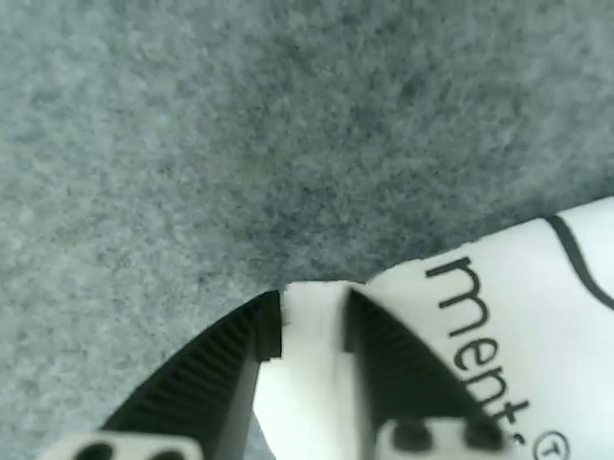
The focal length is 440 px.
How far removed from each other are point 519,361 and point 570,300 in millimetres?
26

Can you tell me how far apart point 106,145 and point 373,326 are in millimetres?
101

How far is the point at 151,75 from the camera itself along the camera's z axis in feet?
0.441

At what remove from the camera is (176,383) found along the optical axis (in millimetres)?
94

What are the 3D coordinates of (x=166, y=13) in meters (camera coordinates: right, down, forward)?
(-0.039, -0.062, 0.129)

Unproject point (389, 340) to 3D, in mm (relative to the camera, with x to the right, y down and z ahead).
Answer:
(22, 28, 109)

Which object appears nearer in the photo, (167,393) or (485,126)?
(167,393)

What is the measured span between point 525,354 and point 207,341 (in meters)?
0.104

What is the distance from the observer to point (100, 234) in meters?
0.152

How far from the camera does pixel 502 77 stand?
13.8 centimetres

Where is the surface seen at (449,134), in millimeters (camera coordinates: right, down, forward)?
(49, -30, 144)

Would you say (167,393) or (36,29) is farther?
(36,29)

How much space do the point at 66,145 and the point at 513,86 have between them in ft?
0.471

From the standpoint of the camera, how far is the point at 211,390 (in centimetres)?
9.4

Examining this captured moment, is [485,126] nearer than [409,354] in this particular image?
No

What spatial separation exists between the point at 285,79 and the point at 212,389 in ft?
0.302

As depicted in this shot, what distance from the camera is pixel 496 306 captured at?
0.143 meters

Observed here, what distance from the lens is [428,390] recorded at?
9.0 centimetres

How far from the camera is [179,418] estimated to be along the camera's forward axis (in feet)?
0.282

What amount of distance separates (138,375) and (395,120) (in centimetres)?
13.4

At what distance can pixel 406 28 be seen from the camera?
0.131 m
